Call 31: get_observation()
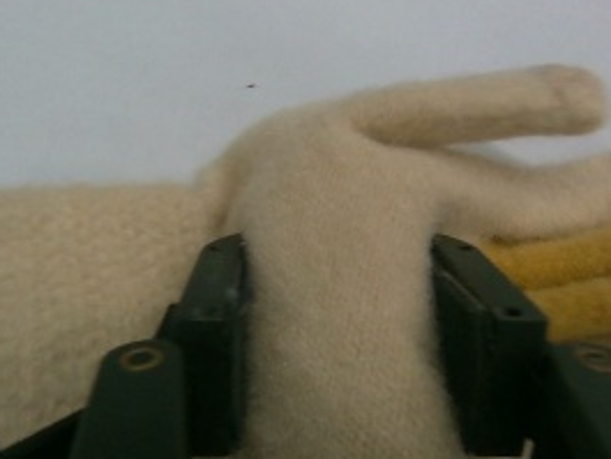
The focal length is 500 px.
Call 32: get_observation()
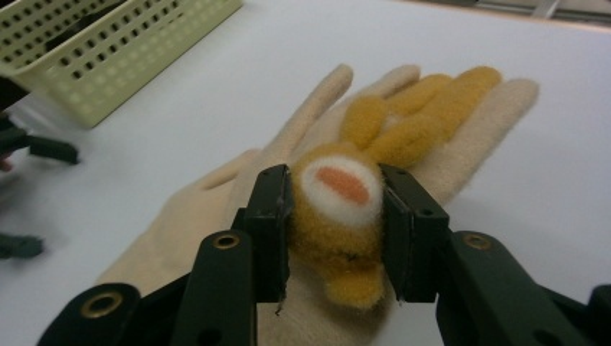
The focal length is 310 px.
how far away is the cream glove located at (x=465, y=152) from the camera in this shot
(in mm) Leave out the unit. 99
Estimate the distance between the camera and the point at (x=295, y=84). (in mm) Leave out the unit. 317
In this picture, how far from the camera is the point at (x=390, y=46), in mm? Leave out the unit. 324
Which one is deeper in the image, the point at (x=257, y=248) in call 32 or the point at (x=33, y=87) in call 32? point at (x=33, y=87) in call 32
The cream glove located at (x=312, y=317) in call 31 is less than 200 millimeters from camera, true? yes
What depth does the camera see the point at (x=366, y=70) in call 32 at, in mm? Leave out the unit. 309
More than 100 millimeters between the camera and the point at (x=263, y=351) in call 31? no
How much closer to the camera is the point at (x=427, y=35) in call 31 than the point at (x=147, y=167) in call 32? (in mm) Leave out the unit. 123
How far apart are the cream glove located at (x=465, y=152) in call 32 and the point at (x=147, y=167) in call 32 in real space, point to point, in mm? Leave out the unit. 274
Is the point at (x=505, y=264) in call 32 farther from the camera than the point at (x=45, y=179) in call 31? no
